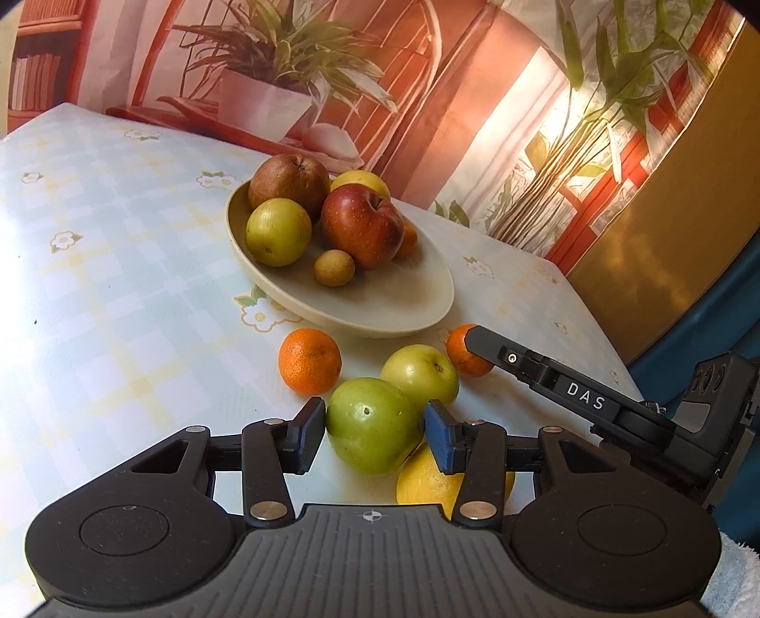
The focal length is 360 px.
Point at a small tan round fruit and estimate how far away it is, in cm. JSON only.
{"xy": [334, 267], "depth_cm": 24.2}
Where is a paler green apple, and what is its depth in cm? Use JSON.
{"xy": [420, 373], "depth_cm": 18.8}
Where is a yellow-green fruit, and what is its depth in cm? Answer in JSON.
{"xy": [279, 231], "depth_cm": 21.7}
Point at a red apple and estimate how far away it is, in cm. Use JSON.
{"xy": [363, 226], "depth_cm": 24.2}
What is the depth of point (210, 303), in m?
0.204
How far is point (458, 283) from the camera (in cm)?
36.3
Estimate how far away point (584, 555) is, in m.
0.042
